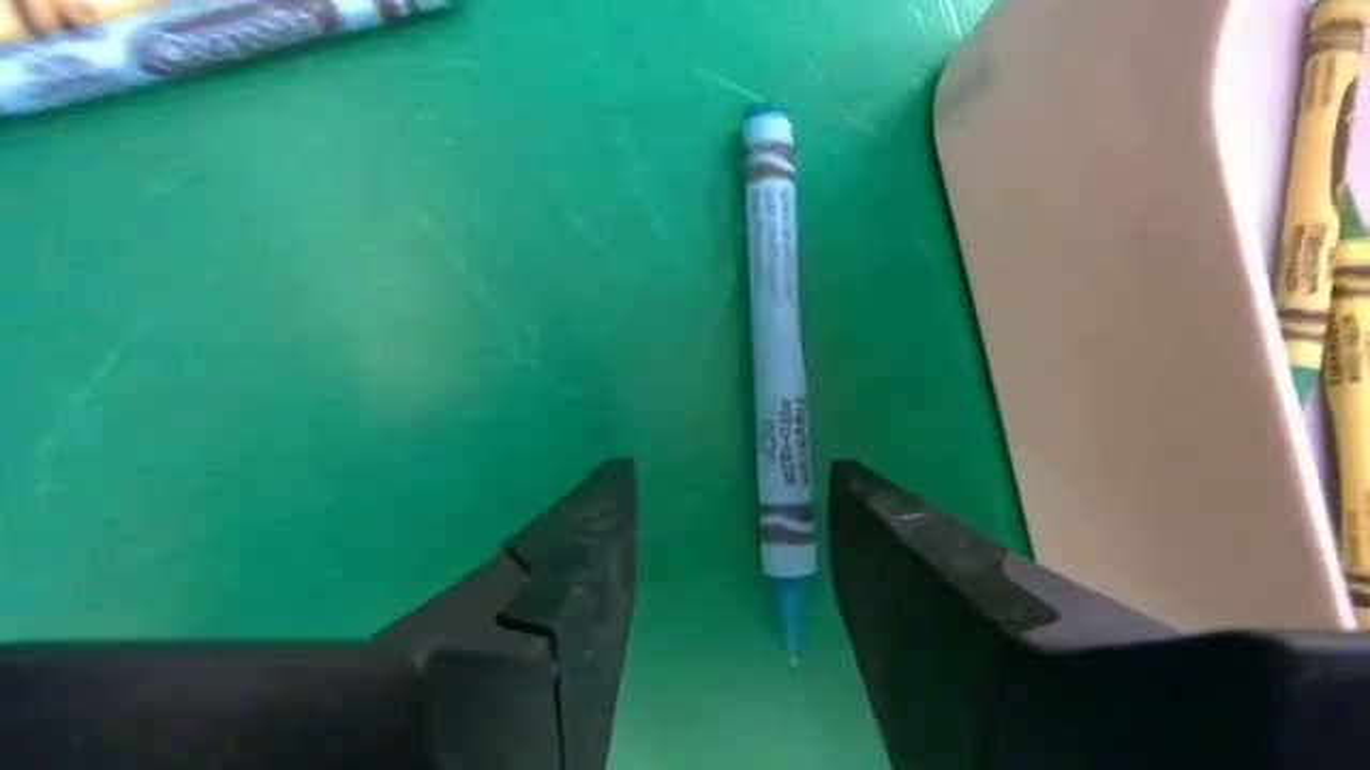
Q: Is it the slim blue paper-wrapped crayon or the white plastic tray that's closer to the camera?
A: Should be the white plastic tray.
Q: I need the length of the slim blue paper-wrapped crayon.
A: Looks like 0.094 m.
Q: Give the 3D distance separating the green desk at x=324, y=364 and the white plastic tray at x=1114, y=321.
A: The distance is about 0.115 m.
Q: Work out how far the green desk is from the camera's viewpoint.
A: It's about 0.107 m away.
